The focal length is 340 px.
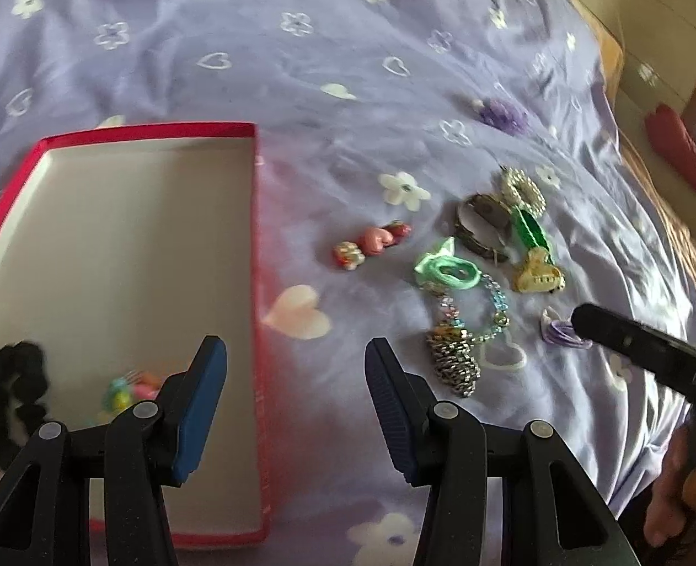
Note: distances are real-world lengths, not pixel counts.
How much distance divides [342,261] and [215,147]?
15.0 cm

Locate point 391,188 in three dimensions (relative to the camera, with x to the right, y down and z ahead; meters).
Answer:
(0.037, -0.078, 0.275)

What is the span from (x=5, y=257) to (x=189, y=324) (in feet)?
0.554

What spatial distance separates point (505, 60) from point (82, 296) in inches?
27.69

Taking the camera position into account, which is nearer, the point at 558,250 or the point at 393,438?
the point at 393,438

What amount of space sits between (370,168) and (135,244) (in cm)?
19.9

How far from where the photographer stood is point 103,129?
0.215 meters

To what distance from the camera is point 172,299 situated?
7.27 inches

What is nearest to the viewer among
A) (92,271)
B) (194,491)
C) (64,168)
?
(194,491)

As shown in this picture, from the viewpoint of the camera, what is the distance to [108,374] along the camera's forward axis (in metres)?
0.149

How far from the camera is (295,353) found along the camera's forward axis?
18.4 cm

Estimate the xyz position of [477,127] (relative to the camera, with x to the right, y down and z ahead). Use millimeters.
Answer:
(171, -191, 378)

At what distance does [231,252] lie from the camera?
8.33 inches

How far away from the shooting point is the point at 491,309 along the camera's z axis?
236mm

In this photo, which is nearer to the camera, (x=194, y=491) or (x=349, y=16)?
(x=194, y=491)

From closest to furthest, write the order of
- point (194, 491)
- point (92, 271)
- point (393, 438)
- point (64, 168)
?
point (393, 438)
point (194, 491)
point (92, 271)
point (64, 168)

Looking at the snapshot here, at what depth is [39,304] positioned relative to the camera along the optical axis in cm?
15.3

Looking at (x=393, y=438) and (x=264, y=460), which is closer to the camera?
(x=393, y=438)

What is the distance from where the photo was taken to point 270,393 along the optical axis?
6.61 inches

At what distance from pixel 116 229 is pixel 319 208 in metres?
0.153

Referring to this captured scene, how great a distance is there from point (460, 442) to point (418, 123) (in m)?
0.345

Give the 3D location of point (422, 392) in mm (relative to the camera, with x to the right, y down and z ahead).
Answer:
(21, 31, 91)

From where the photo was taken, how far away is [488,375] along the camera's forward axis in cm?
20.2
